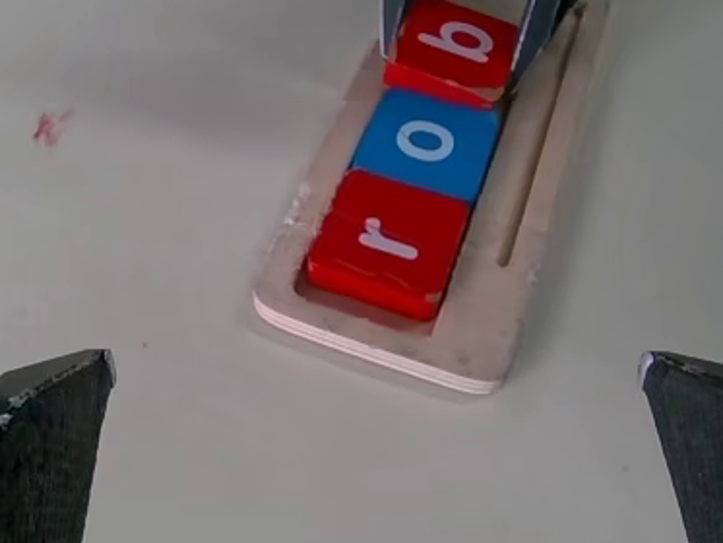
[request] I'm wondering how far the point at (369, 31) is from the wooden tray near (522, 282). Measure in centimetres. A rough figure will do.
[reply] approximately 9 centimetres
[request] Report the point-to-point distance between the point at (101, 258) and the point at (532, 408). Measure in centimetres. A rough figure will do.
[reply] approximately 10 centimetres
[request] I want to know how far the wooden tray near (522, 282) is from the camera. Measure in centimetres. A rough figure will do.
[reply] approximately 18 centimetres
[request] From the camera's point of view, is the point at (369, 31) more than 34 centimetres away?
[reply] no
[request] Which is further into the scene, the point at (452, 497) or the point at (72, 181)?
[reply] the point at (72, 181)
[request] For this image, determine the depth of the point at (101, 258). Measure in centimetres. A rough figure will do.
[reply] approximately 17 centimetres
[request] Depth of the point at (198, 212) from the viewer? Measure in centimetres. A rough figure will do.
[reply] approximately 18 centimetres
